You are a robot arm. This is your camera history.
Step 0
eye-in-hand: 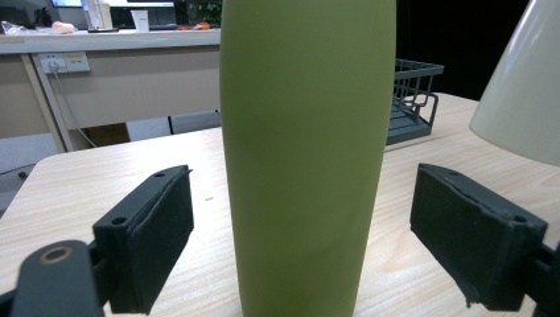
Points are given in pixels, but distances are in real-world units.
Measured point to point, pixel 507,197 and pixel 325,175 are 0.30 m apart.
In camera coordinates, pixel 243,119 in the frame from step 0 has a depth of 0.10 m.
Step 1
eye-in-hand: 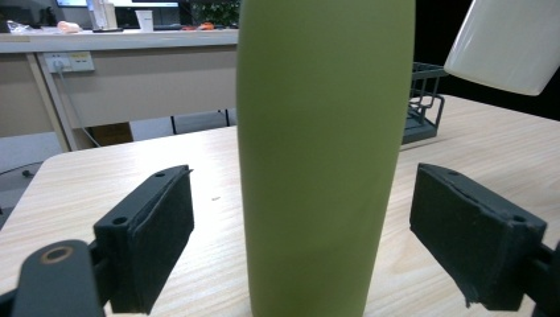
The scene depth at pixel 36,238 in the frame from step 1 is 0.24 m.
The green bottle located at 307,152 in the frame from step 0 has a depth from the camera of 0.10 m.
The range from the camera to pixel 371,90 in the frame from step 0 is 0.10 m.
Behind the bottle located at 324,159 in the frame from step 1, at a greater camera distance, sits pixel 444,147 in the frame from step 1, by 0.33 m.
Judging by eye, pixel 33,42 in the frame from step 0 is 1.17 m from the camera.
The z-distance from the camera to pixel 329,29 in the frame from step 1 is 0.08 m.
